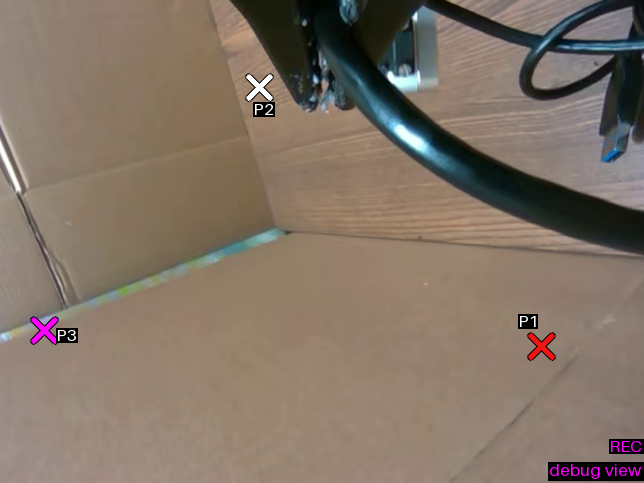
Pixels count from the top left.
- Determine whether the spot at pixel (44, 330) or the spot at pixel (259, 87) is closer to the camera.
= spot at pixel (44, 330)
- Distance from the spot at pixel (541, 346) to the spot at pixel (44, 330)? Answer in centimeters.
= 69.2
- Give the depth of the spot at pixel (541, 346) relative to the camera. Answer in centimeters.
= 33.4
